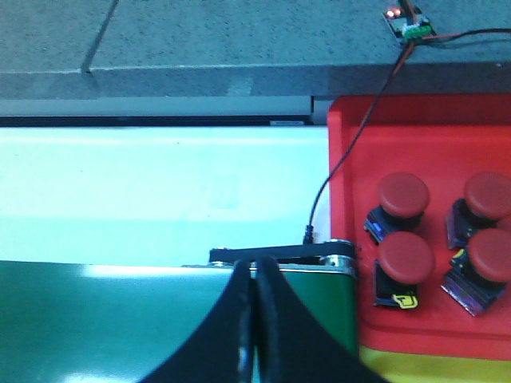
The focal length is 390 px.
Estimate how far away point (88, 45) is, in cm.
41.3
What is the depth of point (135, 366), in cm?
26.3
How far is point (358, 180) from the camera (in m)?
0.397
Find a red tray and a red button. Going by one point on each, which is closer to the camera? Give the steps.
Red tray: at (442, 139), depth ≈ 41.0 cm
Red button: at (405, 255), depth ≈ 27.1 cm
Comparison: 27.1 < 41.0
Answer: red button
